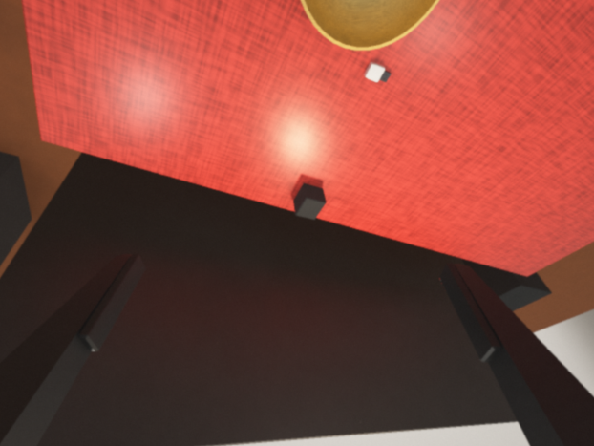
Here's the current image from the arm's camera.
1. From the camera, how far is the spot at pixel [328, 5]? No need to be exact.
It's roughly 303 mm from the lens.
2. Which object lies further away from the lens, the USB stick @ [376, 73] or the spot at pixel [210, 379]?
The spot at pixel [210, 379].
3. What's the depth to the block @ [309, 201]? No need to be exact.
Close to 483 mm.
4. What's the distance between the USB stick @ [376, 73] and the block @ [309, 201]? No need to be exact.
Close to 208 mm.
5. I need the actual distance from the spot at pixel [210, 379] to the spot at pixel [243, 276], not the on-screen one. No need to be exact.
Around 199 mm, point to point.
